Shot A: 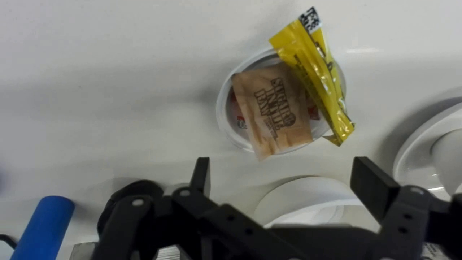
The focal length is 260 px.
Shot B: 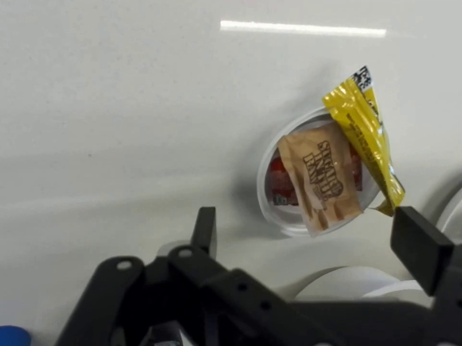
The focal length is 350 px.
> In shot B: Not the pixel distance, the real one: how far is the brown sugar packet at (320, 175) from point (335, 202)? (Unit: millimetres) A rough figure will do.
22
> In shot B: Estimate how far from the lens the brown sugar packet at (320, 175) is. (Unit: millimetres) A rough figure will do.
204
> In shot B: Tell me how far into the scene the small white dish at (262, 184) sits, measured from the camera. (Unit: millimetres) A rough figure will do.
219
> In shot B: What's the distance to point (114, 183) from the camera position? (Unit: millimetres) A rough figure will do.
196
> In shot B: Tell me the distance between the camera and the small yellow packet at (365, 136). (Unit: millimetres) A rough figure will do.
194
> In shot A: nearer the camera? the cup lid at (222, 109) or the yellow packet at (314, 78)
yellow packet
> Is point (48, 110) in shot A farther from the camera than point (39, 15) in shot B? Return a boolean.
True
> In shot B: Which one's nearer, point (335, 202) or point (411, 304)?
point (411, 304)
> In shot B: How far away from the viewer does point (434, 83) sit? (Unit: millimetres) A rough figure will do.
233
